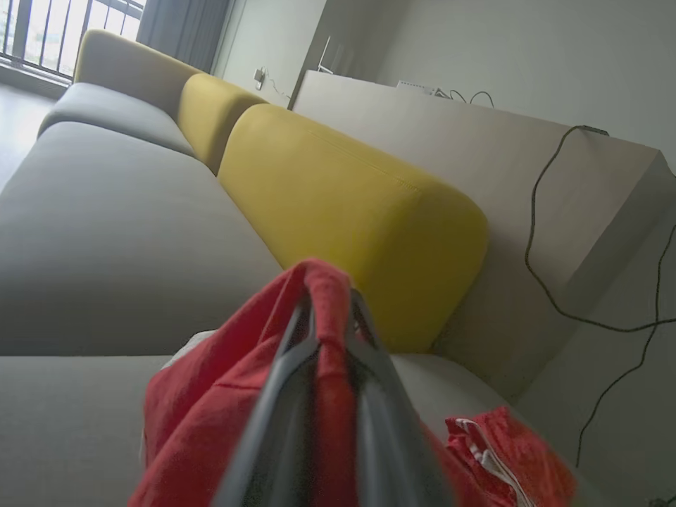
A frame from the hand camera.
Operator: How far back is pixel (541,344) relative to pixel (82,274), as seen by the camera? Measure in m. Number only.
Robot: 0.244
Operator: For this photo, is pixel (368,30) or pixel (573,351) closer to the camera?
Robot: pixel (573,351)
Operator: Which would the camera see as farther away: pixel (30,469) or pixel (465,161)?
Robot: pixel (465,161)
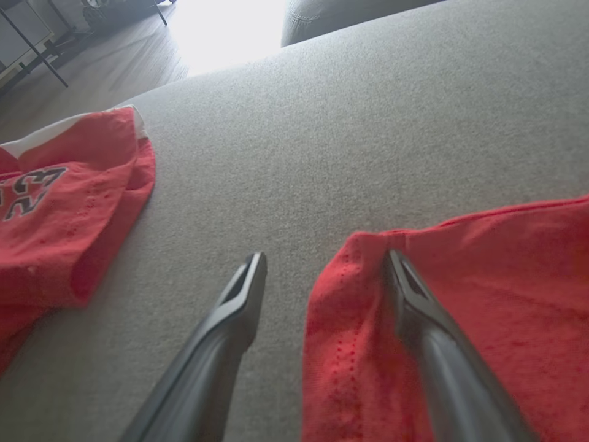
Operator: How far back is pixel (218,246) relative to pixel (416,287), as seen by the camera? Measure in m. Number only.
Robot: 0.050
Operator: For this photo, is pixel (167,18) or pixel (326,403) closer to the camera?
Robot: pixel (326,403)
Operator: Which would the camera see as farther away: pixel (85,425) or pixel (335,108)?
Robot: pixel (335,108)
